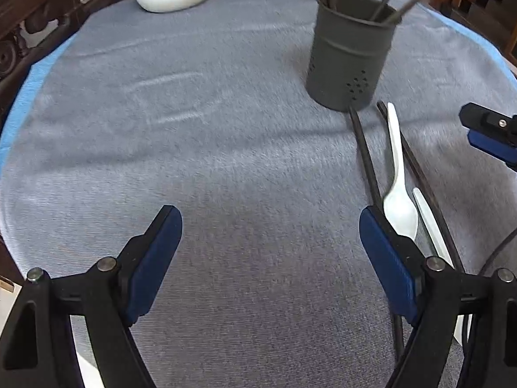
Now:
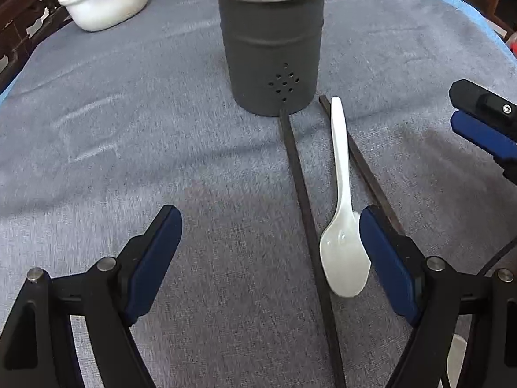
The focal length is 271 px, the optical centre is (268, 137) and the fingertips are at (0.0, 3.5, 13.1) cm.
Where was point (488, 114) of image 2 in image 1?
[489, 129]
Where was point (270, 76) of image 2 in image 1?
[349, 78]
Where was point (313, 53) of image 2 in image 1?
[379, 67]
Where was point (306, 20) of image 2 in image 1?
[382, 41]
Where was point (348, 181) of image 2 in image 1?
[402, 165]
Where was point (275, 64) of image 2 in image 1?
[355, 69]
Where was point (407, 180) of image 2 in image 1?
[442, 173]
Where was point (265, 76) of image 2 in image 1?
[345, 77]
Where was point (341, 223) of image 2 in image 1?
[398, 195]
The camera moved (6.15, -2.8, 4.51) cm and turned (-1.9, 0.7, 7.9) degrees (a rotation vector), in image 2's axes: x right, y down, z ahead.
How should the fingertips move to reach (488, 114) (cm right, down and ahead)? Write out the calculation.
Same point in image 1: (489, 129)
Lens distortion: too large to triangulate
Depth by eye ≈ 11.7 cm
Right of the camera ≈ 12.6 cm
Down from the camera ≈ -1.3 cm
From the fingertips = (right, down, depth) − fingertips = (12.6, -1.3, 11.7) − (0.0, 3.5, 13.1) = (12.6, -4.8, -1.4) cm
Between the fingers? no
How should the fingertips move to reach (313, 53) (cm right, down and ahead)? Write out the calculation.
Same point in image 1: (379, 67)
Lens distortion: too large to triangulate
Depth by eye ≈ 19.4 cm
Right of the camera ≈ 3.4 cm
Down from the camera ≈ -6.3 cm
From the fingertips = (right, down, depth) − fingertips = (3.4, -6.3, 19.4) − (0.0, 3.5, 13.1) = (3.4, -9.8, 6.3) cm
Between the fingers? no
